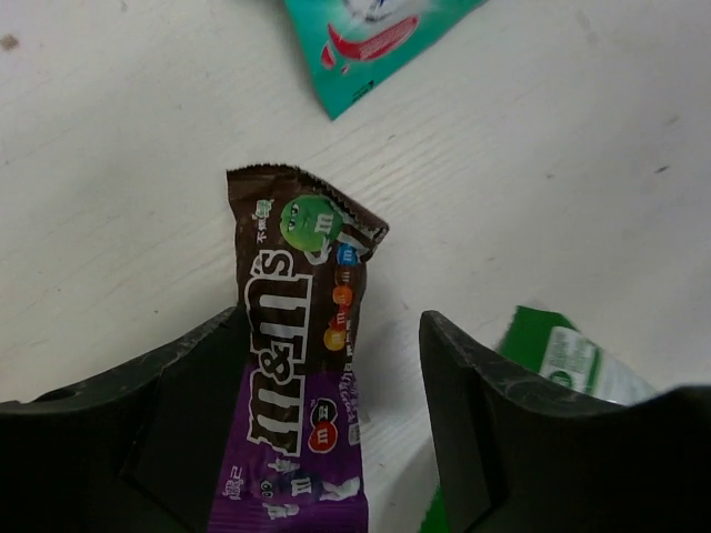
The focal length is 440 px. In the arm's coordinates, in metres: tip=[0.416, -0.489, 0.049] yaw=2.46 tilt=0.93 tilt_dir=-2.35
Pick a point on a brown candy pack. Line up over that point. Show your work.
Brown candy pack: at (291, 250)
Where the gripper would land: (331, 319)
Offset right in the image: about -0.014 m
Offset up in the image: about 0.023 m
Image right, in the arm's axes = (cos(yaw), sin(yaw)) = (cos(2.46), sin(2.46)) = (-0.777, 0.630)
Image up, in the arm's axes = (-sin(yaw), cos(yaw)) = (-0.630, -0.777)
Move = offset right * image right + offset up * image up = -0.014 * (-0.777, 0.630) + 0.023 * (-0.630, -0.777) = (-0.004, -0.027) m
Goal = tip + move = (0.416, -0.489) + (-0.004, -0.027) = (0.412, -0.516) m
Length of the move = sqrt((-0.004)^2 + (-0.027)^2) = 0.027 m
Lined up before moving (within 0.02 m)? 0.027 >= 0.02, so no
